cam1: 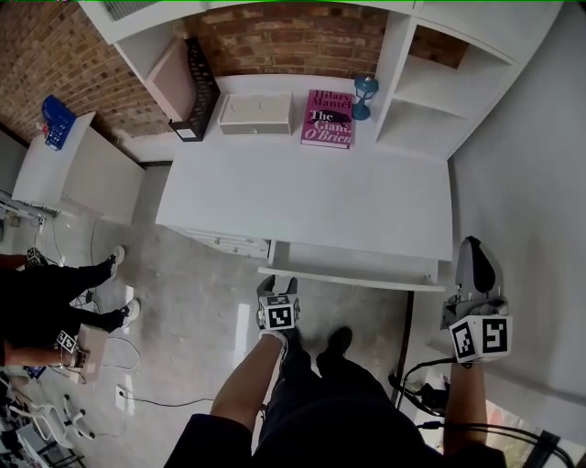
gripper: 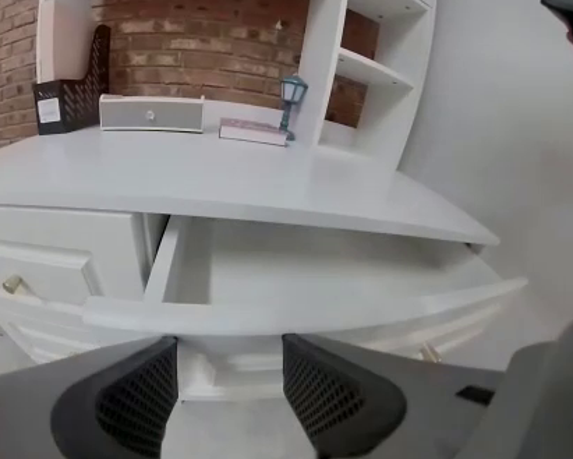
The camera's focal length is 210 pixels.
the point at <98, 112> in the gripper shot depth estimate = 41 centimetres
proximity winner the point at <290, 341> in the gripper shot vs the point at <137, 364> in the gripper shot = The point at <137, 364> in the gripper shot
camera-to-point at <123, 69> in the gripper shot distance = 47 centimetres
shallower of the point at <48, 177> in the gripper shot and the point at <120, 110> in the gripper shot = The point at <48, 177> in the gripper shot
